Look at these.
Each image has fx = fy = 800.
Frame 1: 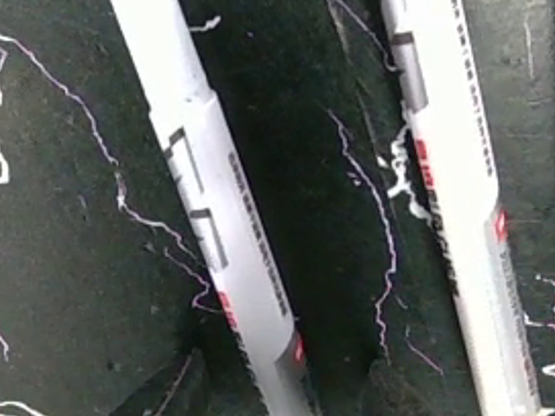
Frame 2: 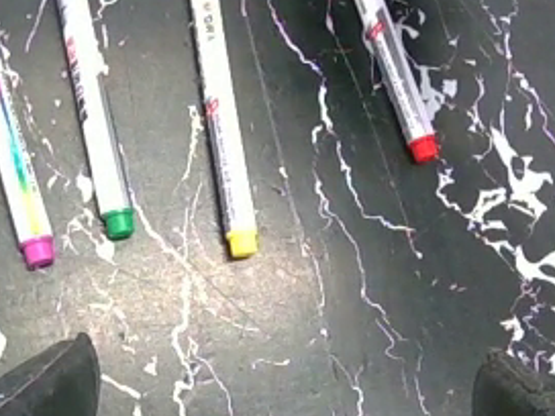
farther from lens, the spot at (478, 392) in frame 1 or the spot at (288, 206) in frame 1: The spot at (478, 392) in frame 1.
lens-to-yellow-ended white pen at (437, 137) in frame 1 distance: 112 mm.
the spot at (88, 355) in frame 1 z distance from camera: 145 mm.
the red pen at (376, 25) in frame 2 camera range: 311 mm.
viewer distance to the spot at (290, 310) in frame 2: 278 mm.
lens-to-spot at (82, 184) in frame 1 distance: 126 mm.
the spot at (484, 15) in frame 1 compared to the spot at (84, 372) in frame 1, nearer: The spot at (484, 15) in frame 1.
